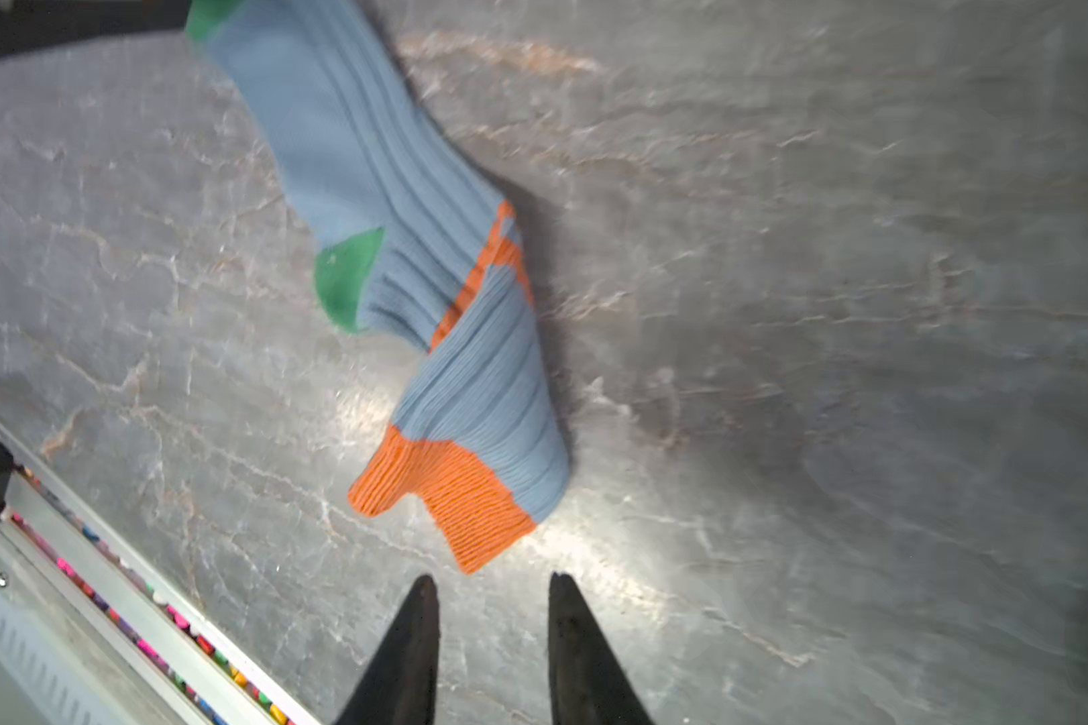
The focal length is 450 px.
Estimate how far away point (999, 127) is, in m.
0.135
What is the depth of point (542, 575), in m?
0.180
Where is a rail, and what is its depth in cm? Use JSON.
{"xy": [121, 584], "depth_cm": 25.8}
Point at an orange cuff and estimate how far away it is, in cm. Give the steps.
Pixel: (456, 494)
Edges: (372, 457), (516, 539)
Size in the image = √((516 - 372)² + (539 - 457)²) = 166 px
Physical size ≈ 6.4 cm
Distance from the camera = focal length × physical size / size in the image = 450 × 6.4 / 166 = 17.3 cm
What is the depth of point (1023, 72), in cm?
13.3
